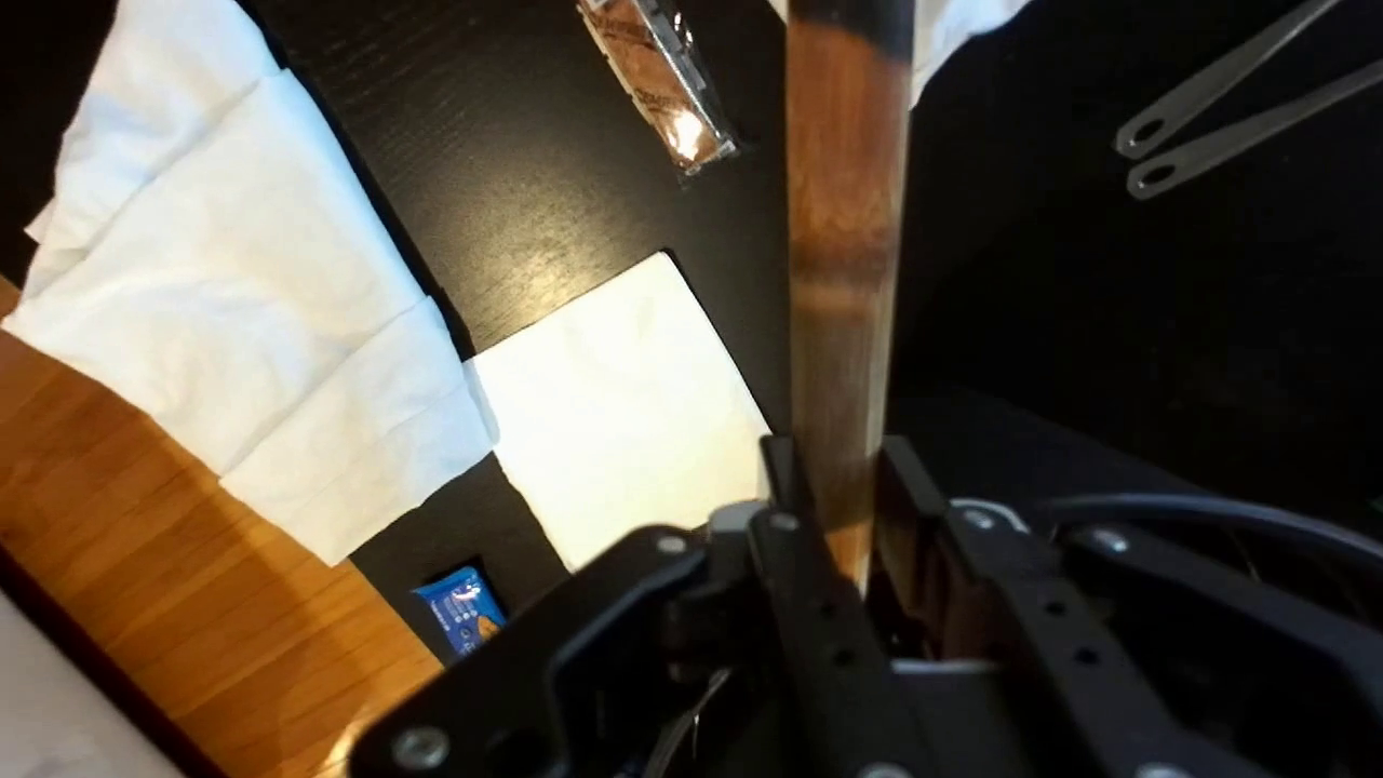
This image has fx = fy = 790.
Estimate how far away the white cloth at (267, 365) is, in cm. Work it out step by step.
Physical size ≈ 29.0 cm
Endpoints: (79, 106), (385, 528)
Apparent size = √((385 - 79)² + (528 - 106)²) = 521 px
Distance from the camera = focal length × physical size / apparent size = 790 × 29.0 / 521 = 44.0 cm
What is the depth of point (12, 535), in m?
1.52
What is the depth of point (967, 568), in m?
0.11
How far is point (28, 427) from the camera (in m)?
1.44
